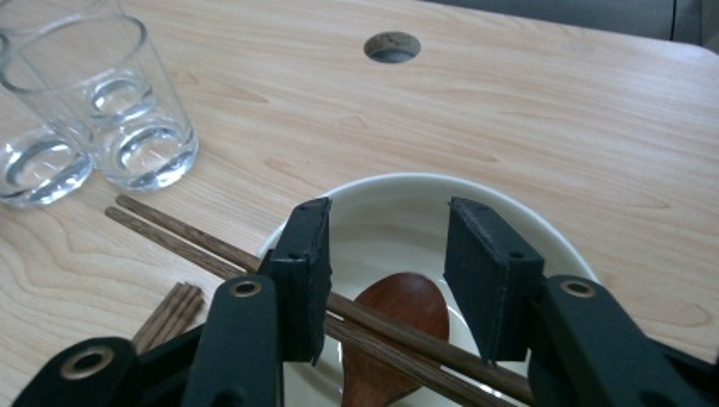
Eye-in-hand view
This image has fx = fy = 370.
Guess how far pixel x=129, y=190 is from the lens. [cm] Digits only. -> 24.5
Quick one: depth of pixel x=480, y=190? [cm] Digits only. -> 14.2
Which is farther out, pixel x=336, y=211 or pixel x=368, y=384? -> pixel x=336, y=211
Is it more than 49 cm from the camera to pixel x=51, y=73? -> no
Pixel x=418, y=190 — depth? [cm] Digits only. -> 14.9
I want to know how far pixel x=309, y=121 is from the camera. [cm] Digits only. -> 27.2
